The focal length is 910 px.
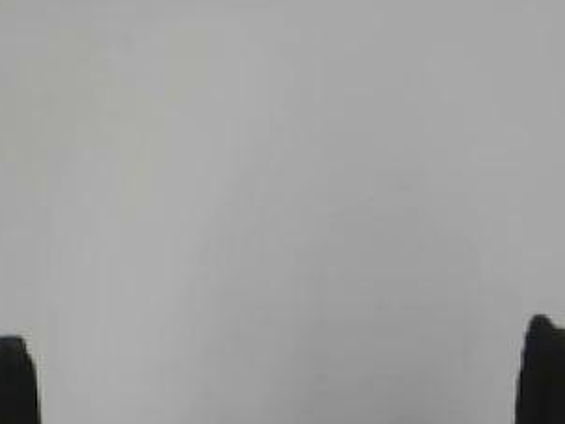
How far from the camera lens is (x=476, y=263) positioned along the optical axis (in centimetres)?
39.5

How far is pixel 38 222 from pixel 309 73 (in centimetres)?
15.3

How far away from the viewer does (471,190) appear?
0.418 metres

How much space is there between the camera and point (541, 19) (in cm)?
48.9

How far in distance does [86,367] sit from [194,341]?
0.140 feet

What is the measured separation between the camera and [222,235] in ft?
1.298

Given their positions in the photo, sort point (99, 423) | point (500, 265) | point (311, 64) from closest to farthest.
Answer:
point (99, 423)
point (500, 265)
point (311, 64)

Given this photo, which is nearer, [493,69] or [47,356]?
[47,356]

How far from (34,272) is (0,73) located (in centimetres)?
11.7

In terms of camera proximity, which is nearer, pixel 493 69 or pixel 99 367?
pixel 99 367

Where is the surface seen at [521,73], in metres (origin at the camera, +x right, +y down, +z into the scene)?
(0.122, -0.071, 0.463)

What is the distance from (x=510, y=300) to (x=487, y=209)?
4.7 cm

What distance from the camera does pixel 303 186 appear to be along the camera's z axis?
414 mm

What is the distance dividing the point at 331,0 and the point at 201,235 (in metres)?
0.167

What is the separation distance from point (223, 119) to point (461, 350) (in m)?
0.156

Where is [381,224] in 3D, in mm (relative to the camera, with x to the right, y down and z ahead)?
(44, 5, 404)

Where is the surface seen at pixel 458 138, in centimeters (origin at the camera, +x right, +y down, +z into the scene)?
(8.4, -3.5, 43.6)

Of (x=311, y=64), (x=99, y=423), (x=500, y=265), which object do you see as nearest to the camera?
(x=99, y=423)

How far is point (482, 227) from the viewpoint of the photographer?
15.97 inches

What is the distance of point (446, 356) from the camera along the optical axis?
368 mm

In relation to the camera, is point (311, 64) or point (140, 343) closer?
point (140, 343)

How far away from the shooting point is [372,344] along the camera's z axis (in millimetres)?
369

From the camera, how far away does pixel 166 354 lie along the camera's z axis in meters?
0.362
